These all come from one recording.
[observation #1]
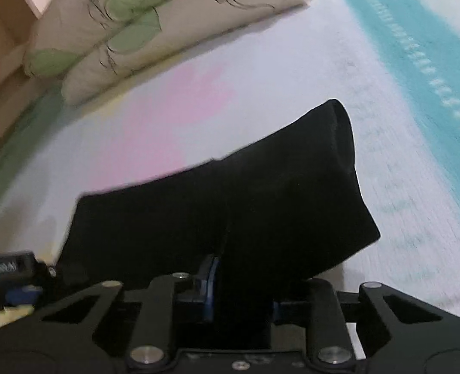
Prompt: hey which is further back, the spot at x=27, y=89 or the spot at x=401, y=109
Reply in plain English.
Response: Of the two, the spot at x=27, y=89 and the spot at x=401, y=109, the farther is the spot at x=27, y=89.

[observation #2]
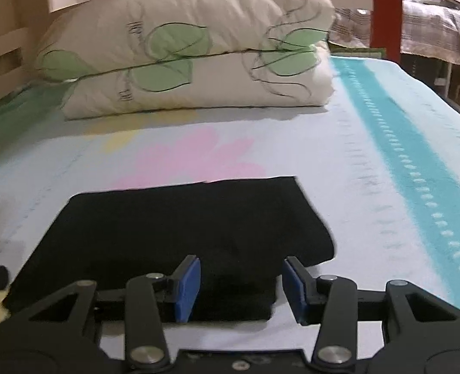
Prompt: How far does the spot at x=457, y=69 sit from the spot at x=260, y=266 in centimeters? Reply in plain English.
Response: Measured in 3D, the distance from the spot at x=260, y=266 to the spot at x=457, y=69 is 191.0 cm.

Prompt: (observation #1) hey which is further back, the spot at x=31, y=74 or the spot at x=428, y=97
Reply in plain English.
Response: Of the spot at x=31, y=74 and the spot at x=428, y=97, the one farther from the camera is the spot at x=31, y=74.

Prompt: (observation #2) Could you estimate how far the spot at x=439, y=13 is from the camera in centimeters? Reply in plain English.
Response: The spot at x=439, y=13 is at a depth of 110.1 cm.

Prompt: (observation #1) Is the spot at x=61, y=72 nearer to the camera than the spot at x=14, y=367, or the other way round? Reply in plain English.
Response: Between the spot at x=14, y=367 and the spot at x=61, y=72, the one closer to the camera is the spot at x=14, y=367.

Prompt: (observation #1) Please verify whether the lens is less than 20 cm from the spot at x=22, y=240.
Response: No.

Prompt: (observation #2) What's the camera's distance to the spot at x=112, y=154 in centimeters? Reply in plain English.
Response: The picture puts the spot at x=112, y=154 at a depth of 54.2 cm.

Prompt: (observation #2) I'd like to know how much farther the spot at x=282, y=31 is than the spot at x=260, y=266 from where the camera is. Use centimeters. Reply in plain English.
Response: The additional distance from the camera to the spot at x=282, y=31, beyond the spot at x=260, y=266, is 28.1 cm.

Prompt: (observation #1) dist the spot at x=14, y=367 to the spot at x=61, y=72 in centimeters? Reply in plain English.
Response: The distance separating the spot at x=14, y=367 and the spot at x=61, y=72 is roughly 78.8 cm.

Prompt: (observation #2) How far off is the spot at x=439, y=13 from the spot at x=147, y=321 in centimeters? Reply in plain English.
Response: Between the spot at x=147, y=321 and the spot at x=439, y=13, the distance is 167.9 cm.

